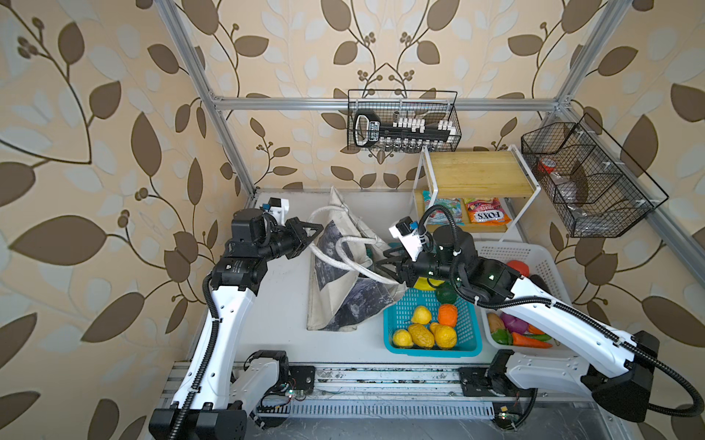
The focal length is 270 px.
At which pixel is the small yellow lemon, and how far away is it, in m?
(402, 338), 0.781 m
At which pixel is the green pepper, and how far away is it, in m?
(502, 336), 0.786 m
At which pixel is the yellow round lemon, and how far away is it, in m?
(445, 336), 0.775 m
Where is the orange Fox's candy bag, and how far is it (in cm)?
(482, 211), 90.6 cm
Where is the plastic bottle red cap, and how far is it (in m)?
(564, 185), 0.715 m
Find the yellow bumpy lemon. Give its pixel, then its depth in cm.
(420, 335), 79.2 cm
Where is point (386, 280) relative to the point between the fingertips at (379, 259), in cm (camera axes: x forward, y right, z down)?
0.7, 1.6, 5.4
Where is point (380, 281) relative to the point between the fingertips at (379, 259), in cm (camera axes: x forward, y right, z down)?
0.7, 0.2, 5.7
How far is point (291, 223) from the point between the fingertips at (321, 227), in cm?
10.8
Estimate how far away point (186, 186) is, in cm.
83.1
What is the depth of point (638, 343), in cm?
40.8
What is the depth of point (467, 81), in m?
0.89
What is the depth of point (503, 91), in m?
0.92
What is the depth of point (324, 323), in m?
0.81
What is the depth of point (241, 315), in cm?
46.4
